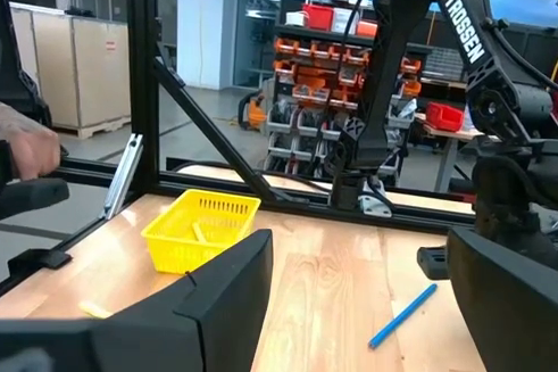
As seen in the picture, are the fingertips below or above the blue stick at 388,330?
above
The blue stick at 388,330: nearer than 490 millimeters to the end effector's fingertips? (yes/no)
yes
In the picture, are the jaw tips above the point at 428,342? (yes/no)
yes
